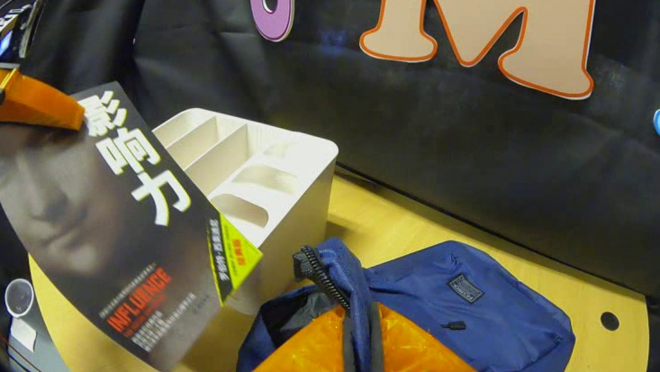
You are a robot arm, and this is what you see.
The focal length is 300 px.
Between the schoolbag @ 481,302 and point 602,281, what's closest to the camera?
the schoolbag @ 481,302
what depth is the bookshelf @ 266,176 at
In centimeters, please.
39.7 centimeters
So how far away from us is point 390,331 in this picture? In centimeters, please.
11.0 centimeters
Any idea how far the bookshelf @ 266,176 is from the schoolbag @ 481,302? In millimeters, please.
354 millimeters
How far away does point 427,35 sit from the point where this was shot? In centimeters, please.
36.4 centimeters
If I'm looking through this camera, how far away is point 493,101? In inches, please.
14.7 inches
